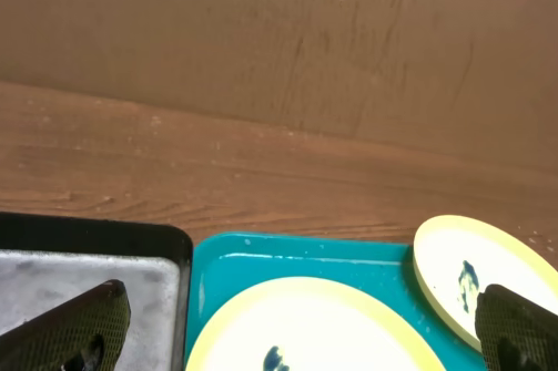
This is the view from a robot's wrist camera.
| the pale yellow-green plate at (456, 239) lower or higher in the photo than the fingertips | higher |
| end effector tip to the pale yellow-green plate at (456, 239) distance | 37.4 centimeters |
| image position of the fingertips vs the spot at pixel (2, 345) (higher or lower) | higher |
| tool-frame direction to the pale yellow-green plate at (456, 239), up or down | down |
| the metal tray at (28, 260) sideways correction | 21.0 centimeters to the left |
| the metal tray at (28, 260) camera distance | 27.3 centimeters |
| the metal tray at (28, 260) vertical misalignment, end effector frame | 10.8 centimeters down |
